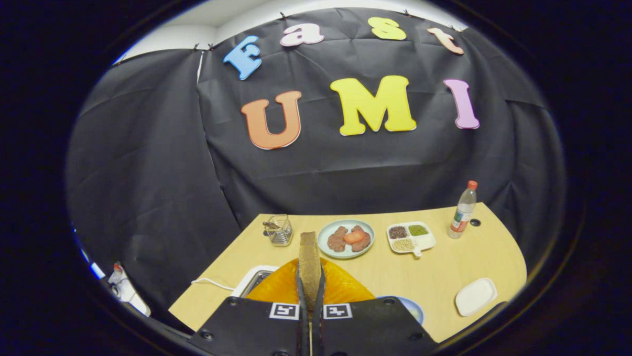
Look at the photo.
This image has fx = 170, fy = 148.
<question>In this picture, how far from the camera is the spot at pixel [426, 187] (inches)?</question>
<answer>27.9 in</answer>
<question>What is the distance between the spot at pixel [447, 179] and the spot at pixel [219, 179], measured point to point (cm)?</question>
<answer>124.3 cm</answer>
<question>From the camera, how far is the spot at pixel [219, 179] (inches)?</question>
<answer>34.1 in</answer>
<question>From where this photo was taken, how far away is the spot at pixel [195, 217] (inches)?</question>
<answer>27.5 in</answer>
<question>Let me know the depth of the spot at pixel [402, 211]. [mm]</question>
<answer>773 mm</answer>
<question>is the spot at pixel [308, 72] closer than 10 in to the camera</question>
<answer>nope</answer>
